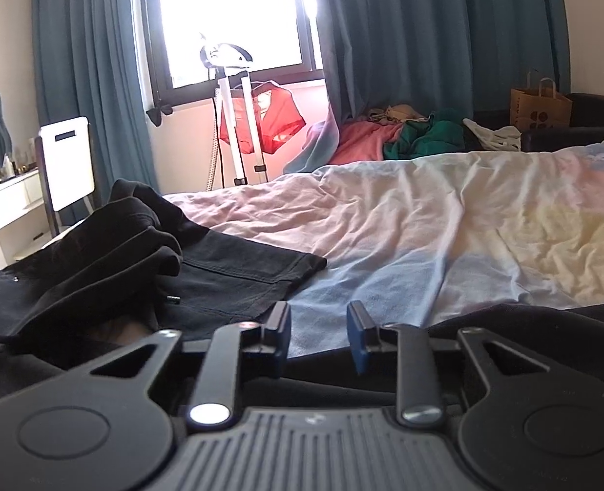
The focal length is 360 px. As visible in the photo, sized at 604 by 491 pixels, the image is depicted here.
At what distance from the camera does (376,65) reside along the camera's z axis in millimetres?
1563

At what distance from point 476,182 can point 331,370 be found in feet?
1.732

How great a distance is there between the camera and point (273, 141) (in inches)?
58.84

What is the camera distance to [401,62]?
1552mm

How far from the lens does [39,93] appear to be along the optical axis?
166.7 centimetres

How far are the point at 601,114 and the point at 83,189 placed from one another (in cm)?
244.8

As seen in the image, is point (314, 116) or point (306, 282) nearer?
point (306, 282)

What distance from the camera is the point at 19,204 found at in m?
1.250

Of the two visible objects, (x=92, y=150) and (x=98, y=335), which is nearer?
(x=98, y=335)

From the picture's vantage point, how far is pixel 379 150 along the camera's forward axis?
4.564 feet

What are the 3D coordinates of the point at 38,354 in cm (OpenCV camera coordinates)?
(-28.3, 12.1, 30.3)

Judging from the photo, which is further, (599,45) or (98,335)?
(599,45)

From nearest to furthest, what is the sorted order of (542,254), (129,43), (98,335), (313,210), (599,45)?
(98,335), (542,254), (313,210), (599,45), (129,43)

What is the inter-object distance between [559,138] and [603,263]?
887 millimetres

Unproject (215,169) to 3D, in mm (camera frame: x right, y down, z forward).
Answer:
(-463, -402, 1879)

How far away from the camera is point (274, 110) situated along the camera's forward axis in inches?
56.57

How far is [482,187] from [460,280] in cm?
33.0

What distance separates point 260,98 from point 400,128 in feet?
2.004

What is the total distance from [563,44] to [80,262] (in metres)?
2.307

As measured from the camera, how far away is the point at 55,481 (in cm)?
3.4

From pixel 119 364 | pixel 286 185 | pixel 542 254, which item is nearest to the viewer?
pixel 119 364

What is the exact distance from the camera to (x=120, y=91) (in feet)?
5.449

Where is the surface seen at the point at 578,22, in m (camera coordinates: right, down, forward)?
(1.470, -1.167, 1.238)
